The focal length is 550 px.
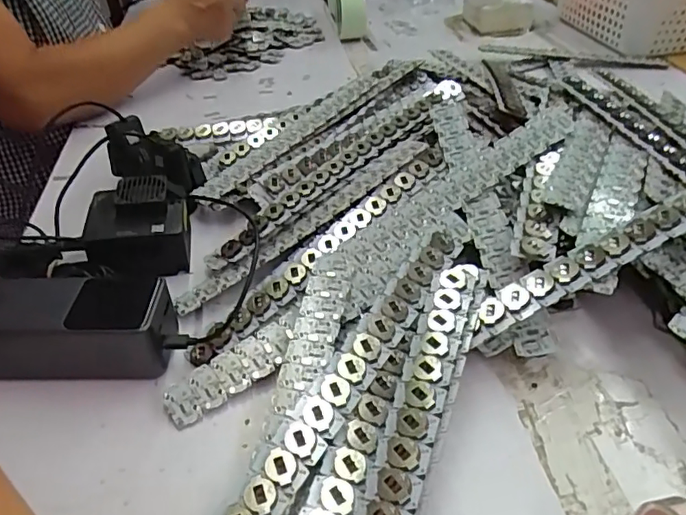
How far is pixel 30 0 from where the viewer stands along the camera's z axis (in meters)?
0.659

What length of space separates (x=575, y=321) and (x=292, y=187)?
0.819 ft

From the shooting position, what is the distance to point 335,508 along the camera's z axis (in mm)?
284

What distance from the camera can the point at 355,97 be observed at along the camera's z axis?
0.583m

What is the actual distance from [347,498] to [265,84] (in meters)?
0.596

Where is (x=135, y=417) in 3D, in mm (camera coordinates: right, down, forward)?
(-134, 103, 348)

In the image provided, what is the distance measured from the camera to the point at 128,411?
1.150 feet

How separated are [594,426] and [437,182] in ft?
0.685

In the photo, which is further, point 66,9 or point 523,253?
point 66,9

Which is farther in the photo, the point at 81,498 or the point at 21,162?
the point at 21,162

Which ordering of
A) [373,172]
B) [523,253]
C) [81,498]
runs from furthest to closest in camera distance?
[373,172], [523,253], [81,498]

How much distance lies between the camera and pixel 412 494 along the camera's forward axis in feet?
0.915

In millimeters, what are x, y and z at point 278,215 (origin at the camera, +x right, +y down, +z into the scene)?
(-54, -34, 449)

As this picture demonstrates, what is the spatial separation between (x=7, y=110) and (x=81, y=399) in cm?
45.4

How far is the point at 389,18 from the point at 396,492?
2.827ft

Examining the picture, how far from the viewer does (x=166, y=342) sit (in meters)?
0.367

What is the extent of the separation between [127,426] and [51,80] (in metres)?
0.465

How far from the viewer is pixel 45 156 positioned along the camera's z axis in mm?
746

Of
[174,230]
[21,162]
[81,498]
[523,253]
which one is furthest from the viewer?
[21,162]

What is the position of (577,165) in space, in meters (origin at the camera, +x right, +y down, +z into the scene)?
(0.184, -0.072, 0.440)

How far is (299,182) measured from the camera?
0.480 m

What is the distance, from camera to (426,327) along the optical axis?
0.355 m

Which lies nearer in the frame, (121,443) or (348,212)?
(121,443)
